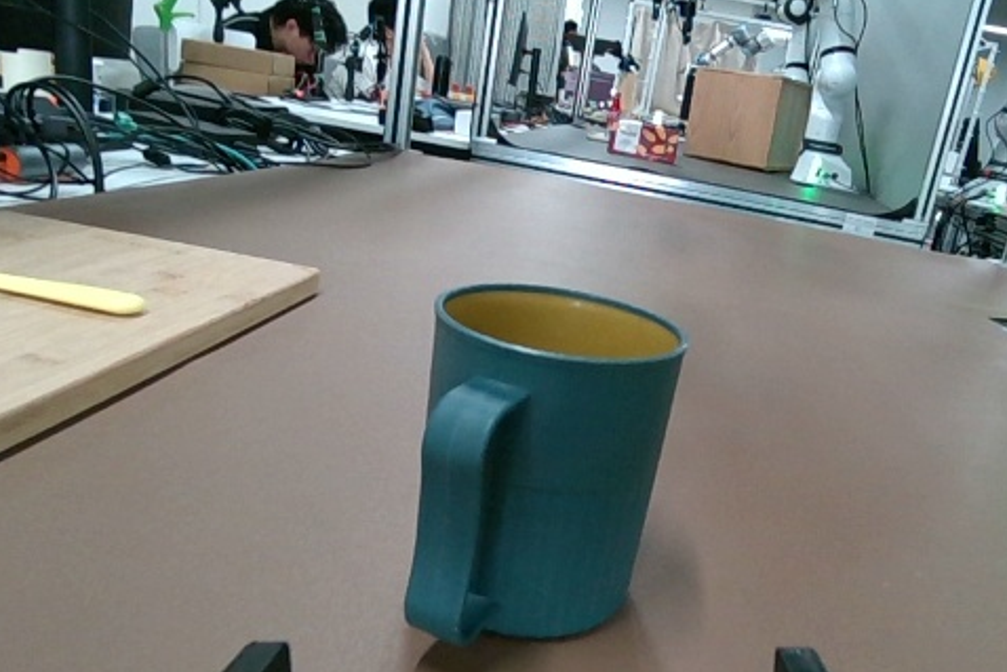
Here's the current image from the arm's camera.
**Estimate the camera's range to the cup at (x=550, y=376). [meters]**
0.226 meters

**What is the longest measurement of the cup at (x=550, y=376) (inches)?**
4.8 inches

